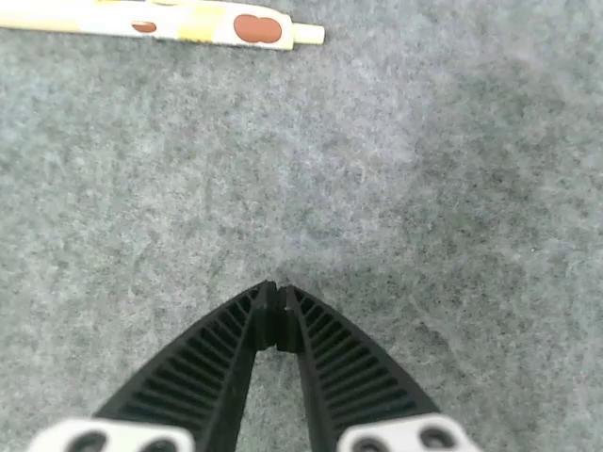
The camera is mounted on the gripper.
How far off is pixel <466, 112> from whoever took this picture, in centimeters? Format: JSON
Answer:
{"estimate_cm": 15.4}
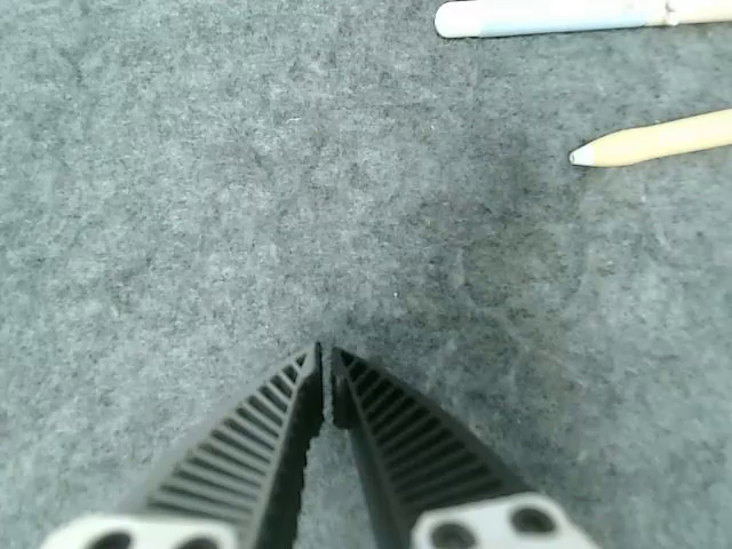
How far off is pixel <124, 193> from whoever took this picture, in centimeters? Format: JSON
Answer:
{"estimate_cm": 14.2}
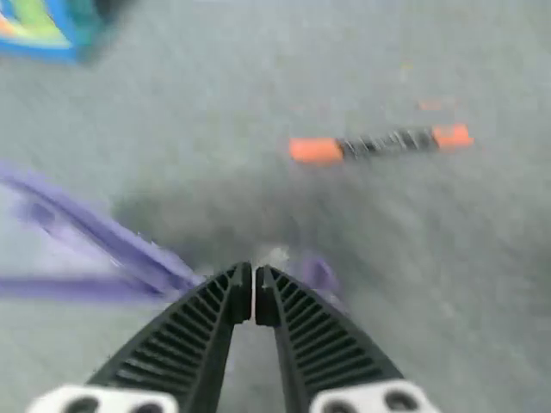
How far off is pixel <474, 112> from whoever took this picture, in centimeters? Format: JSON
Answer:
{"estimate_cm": 28.7}
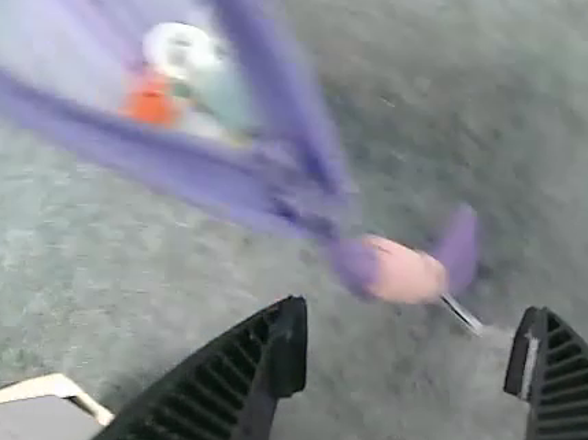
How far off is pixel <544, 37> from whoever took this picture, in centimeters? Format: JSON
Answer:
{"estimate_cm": 27.8}
